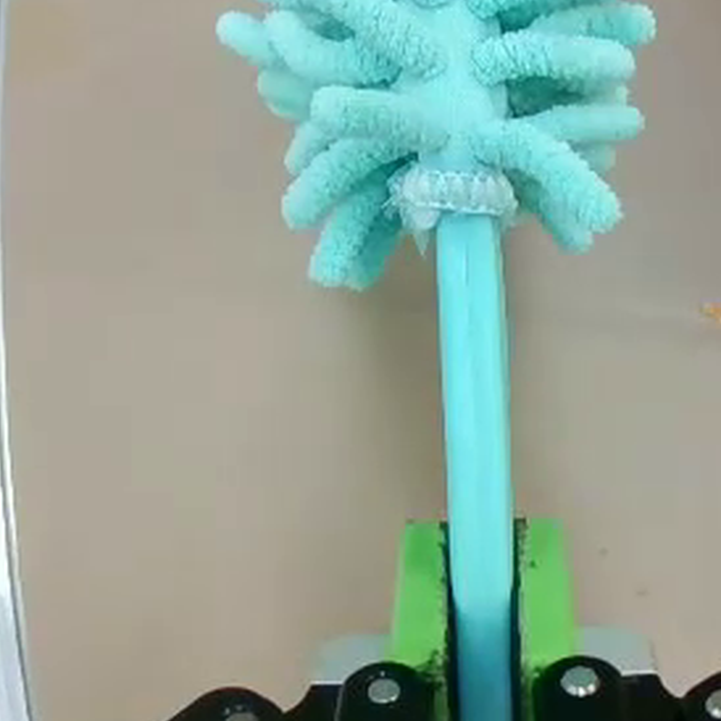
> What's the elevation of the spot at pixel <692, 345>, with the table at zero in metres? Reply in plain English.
Its height is 0.000 m.
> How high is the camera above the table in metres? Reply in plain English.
The camera is at 0.430 m.
